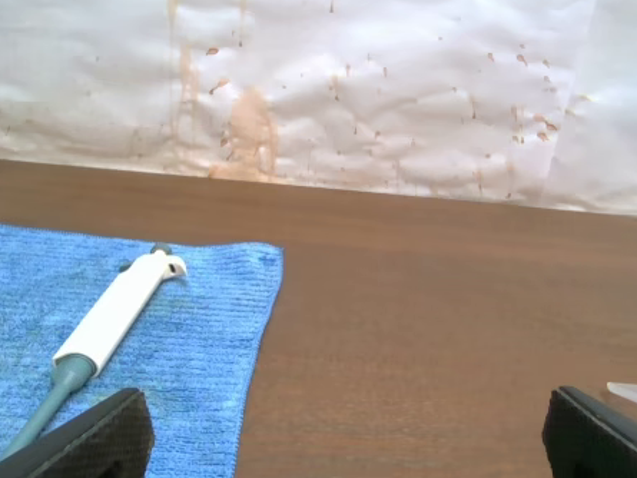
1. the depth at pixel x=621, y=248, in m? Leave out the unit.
0.527
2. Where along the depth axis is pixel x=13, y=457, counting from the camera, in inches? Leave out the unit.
2.8
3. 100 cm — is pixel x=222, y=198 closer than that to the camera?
Yes
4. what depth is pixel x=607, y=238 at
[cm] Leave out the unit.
54.7
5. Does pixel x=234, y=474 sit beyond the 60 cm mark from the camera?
No
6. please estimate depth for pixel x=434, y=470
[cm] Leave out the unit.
27.1
